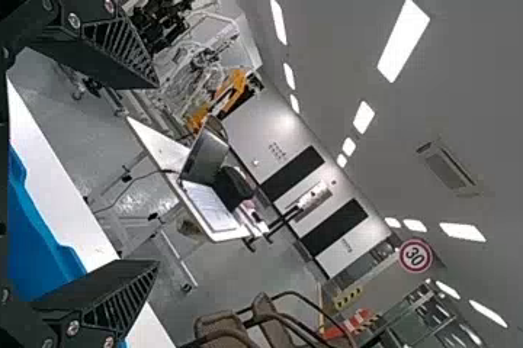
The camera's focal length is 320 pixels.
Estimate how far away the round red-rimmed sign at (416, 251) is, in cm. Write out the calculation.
Physical size ~ 47.4 cm
Endpoints: (416, 238), (416, 271)
Size in the image = 271 - 238 = 33 px
Distance = focal length * physical size / size in the image = 320 * 47.4 / 33 = 459.6 cm
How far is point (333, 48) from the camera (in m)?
4.573
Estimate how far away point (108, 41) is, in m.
0.133
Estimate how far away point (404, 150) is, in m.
4.849
